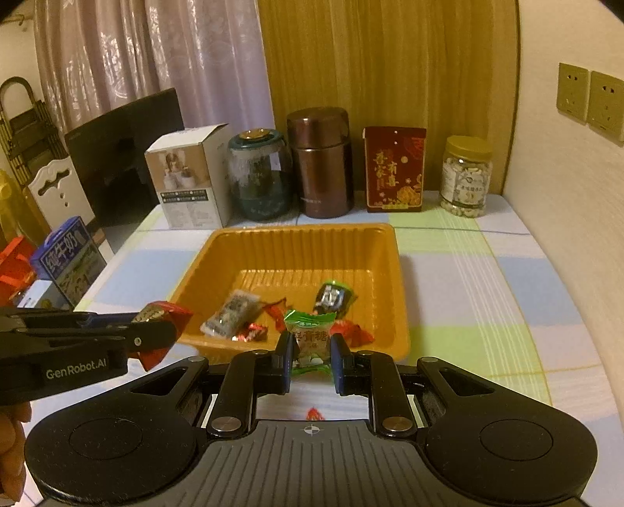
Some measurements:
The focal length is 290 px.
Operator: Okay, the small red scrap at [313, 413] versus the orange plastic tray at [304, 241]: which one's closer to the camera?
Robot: small red scrap
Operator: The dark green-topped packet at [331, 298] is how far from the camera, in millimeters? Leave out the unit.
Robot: 364
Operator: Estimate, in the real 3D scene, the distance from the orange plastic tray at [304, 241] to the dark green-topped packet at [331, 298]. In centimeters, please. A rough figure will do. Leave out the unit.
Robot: 10
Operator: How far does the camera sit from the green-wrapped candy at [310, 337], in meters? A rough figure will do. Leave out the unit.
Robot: 0.14
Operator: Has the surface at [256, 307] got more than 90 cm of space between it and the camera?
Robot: No.
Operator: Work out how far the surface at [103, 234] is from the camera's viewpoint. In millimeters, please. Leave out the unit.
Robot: 860
